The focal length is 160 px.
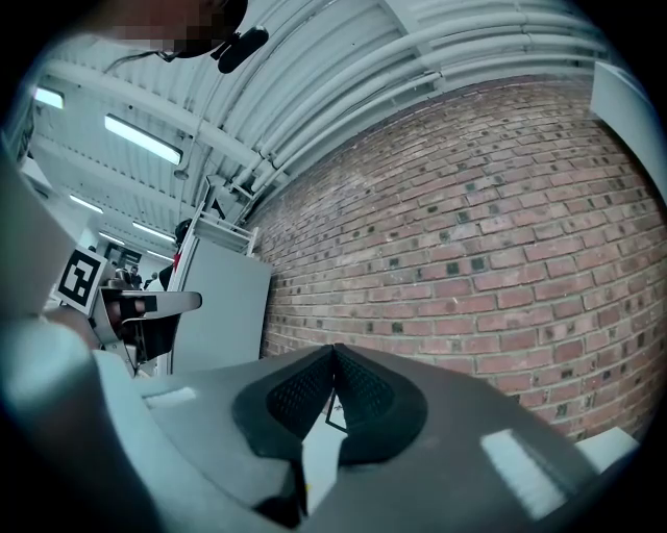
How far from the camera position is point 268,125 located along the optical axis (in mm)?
1263

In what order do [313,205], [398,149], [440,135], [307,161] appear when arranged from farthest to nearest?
[307,161] > [313,205] > [398,149] > [440,135]

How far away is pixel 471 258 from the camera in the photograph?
1.316 ft

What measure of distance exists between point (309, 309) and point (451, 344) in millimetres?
635

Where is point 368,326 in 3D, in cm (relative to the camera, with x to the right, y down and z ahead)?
(12.7, 23.0, 56.0)

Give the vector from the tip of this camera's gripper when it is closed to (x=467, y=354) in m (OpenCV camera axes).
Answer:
(0.384, 0.201, 0.224)

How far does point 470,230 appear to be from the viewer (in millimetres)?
422

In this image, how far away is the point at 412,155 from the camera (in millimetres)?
661

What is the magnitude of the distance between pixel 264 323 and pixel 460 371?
112.9cm

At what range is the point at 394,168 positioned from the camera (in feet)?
2.341

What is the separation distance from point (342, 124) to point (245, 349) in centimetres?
167.9

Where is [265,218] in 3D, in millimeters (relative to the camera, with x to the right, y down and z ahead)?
(-819, -558, 1733)

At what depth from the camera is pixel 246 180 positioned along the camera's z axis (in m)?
1.534

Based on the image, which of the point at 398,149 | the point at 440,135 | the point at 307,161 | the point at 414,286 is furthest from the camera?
the point at 307,161

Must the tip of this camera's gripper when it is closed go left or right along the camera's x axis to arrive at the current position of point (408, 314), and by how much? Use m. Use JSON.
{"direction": "right", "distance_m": 0.251}

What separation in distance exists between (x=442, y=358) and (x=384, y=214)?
594 mm

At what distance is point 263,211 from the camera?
6.163 feet

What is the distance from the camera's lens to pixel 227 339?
72.2 cm

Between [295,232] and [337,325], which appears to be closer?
[337,325]

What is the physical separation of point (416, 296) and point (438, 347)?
0.576 feet

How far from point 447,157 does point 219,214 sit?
2.387 m

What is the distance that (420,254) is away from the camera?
1.699 ft

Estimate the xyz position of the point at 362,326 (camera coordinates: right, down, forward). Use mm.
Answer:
(106, 235, 576)

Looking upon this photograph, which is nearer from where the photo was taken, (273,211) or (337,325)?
(337,325)

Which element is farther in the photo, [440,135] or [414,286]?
[440,135]

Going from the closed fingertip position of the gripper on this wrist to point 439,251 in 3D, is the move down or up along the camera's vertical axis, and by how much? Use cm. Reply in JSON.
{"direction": "up", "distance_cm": 10.0}

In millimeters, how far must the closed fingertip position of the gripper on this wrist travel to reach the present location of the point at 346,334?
554
